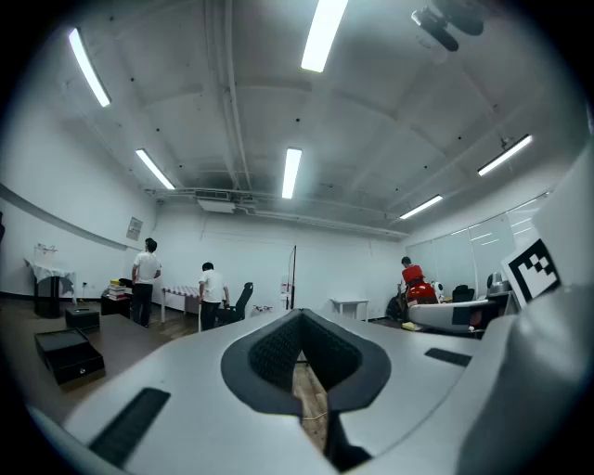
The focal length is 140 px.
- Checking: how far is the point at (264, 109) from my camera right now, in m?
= 1.902
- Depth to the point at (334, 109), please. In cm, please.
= 189.8
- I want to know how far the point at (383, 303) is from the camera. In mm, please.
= 4353
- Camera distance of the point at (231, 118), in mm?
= 1923
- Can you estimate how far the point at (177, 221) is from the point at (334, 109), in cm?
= 535.2
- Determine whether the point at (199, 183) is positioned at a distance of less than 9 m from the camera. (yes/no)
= Yes.
